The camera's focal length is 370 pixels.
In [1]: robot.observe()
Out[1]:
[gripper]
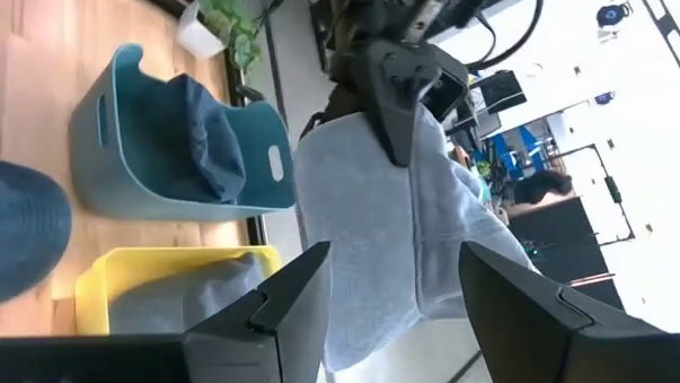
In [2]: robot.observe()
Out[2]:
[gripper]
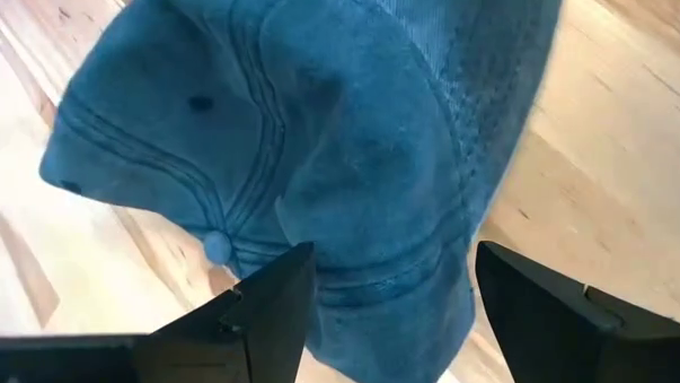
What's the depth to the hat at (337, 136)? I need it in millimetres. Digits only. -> 107
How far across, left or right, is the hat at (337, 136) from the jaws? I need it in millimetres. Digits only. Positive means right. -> -20
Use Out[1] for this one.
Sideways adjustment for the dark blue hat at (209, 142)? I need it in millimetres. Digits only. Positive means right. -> -208
